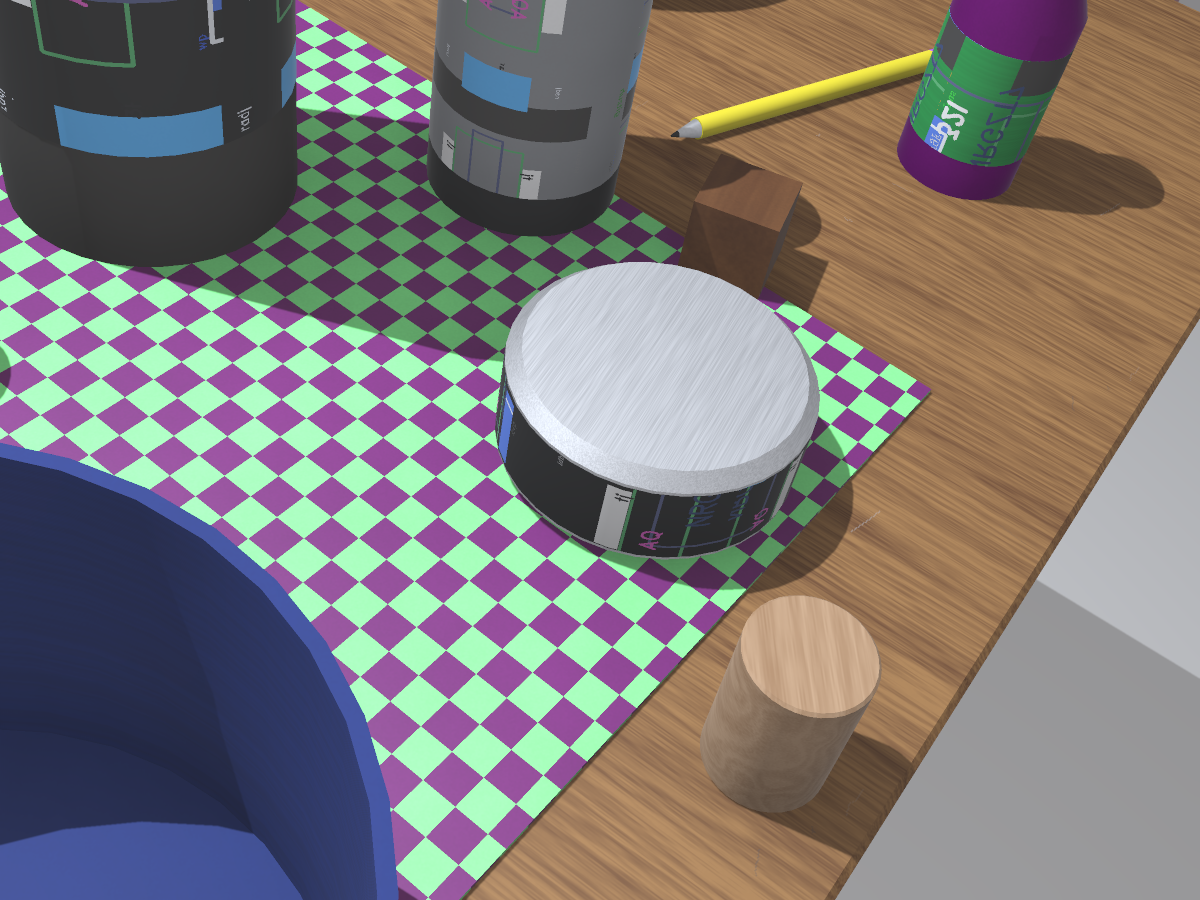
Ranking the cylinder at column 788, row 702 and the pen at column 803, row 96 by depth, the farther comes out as the pen.
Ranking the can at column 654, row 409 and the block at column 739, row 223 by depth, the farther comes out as the block.
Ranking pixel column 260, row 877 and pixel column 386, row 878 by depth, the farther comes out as pixel column 260, row 877.
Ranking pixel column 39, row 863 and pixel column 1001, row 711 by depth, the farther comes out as pixel column 1001, row 711.
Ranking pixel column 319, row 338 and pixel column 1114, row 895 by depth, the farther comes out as pixel column 1114, row 895.
